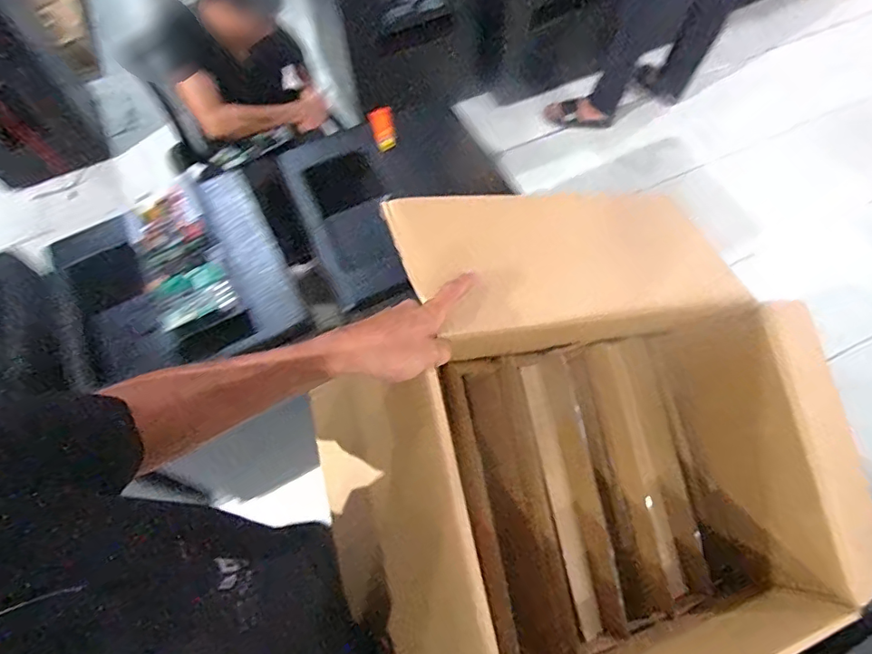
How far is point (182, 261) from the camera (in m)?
0.909
